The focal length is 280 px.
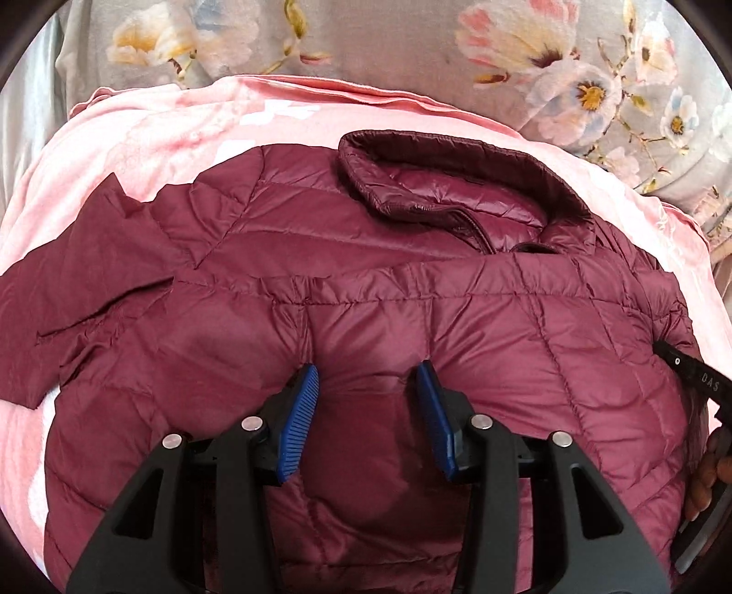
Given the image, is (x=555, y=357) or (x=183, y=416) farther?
(x=555, y=357)

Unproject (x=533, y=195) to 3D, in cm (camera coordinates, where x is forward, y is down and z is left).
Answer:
(23.0, -9.9, -16.6)

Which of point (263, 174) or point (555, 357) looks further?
point (263, 174)

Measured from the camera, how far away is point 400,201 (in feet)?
0.59

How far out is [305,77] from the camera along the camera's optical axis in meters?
0.32

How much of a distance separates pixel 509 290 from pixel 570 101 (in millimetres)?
446

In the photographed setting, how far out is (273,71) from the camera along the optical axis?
318 mm

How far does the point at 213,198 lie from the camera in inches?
7.00

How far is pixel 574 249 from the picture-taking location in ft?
0.59

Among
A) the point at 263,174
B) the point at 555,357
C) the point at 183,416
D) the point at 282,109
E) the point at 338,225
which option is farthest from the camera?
the point at 282,109

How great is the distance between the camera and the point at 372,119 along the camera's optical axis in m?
0.32

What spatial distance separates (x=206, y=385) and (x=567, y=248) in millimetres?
254

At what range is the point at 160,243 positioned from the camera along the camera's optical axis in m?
0.14

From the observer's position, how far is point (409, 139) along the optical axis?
209 millimetres

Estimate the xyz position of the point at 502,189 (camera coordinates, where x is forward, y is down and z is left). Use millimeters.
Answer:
(235, -103, -131)

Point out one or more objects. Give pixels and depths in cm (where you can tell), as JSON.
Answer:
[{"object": "pink blanket", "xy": [151, 136], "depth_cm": 21.2}, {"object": "grey floral cover", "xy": [389, 41]}, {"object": "dark red quilted jacket", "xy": [411, 292], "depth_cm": 13.4}]

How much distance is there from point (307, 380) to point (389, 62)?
42.3 cm

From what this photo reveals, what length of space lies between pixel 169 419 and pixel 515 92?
52.9cm
